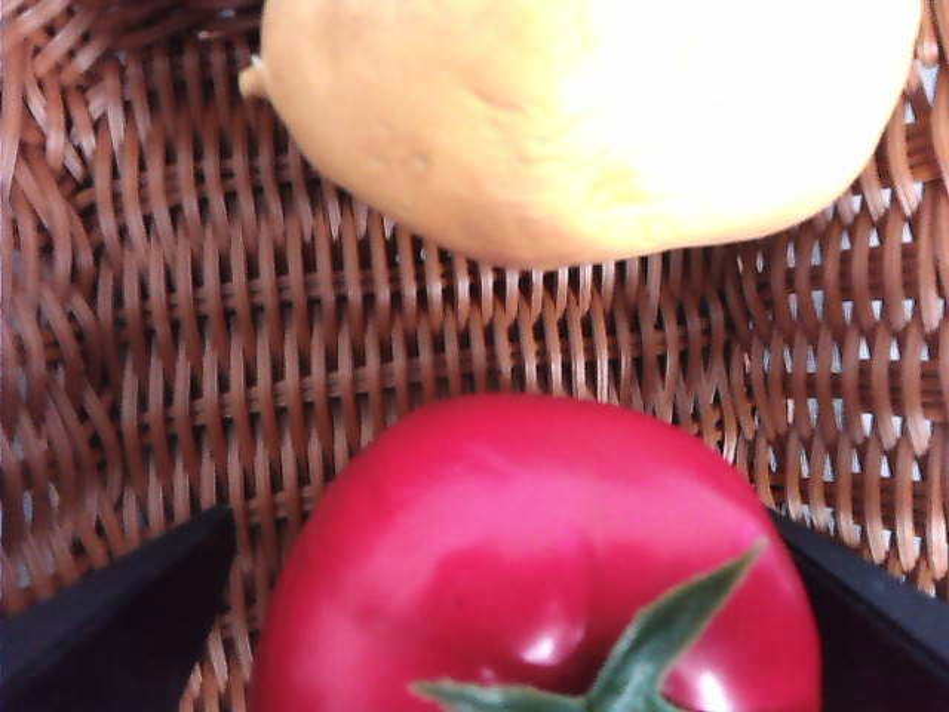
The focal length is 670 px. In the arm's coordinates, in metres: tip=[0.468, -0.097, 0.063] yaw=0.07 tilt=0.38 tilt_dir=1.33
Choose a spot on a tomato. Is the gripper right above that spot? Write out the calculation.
Tomato: at (534, 565)
Going straight down, the gripper lands at: (490, 518)
Error right in the image ≈ -0.002 m
Error up in the image ≈ 0.006 m (measured parallel to the ground, though from here the point appears below the landing spot)
Image right, in the arm's axes = (cos(yaw), sin(yaw)) = (cos(0.07), sin(0.07)) = (0.998, 0.070)
Image up, in the arm's axes = (-sin(yaw), cos(yaw)) = (-0.070, 0.998)
Move = error right × image right + error up × image up = -0.002 × (0.998, 0.070) + 0.006 × (-0.070, 0.998) = (-0.002, 0.006) m
Goal = tip + move = (0.468, -0.097) + (-0.002, 0.006) = (0.466, -0.091) m
Distance to move = √((-0.002)² + 0.006²) = 0.006 m
Lined up (within 0.02 m)? 0.006 < 0.02, so yes
